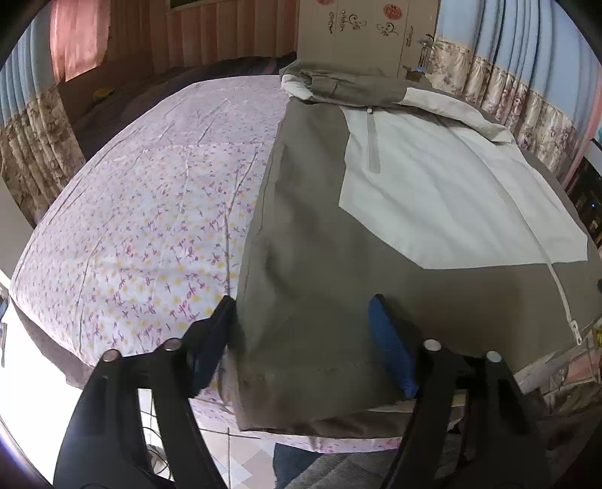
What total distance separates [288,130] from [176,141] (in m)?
0.15

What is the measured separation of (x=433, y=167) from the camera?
211 mm

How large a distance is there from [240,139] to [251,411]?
10.32 inches

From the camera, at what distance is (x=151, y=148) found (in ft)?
0.79

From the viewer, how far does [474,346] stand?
9.5 cm

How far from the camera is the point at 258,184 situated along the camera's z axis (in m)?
0.19

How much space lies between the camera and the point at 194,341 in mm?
75

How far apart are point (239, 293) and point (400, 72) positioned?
3.05 meters

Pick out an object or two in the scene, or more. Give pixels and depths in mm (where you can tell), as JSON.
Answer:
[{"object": "wardrobe", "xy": [358, 29]}, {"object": "large jacket", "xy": [338, 245], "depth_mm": 134}, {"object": "pink flowered sheet", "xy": [150, 225], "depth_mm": 158}]

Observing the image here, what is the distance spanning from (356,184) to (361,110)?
236 mm

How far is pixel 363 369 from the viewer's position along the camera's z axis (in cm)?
9.2

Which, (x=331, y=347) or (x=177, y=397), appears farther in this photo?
(x=331, y=347)

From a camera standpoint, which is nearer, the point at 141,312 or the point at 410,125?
the point at 141,312

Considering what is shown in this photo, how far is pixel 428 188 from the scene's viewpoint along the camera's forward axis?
18.5 centimetres

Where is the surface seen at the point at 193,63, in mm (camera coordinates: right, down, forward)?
(-1544, -2557, 2333)

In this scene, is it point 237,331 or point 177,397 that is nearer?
point 177,397

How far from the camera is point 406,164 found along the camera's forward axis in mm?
208

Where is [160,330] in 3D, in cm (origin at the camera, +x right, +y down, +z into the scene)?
(-8.1, 5.2, 10.9)
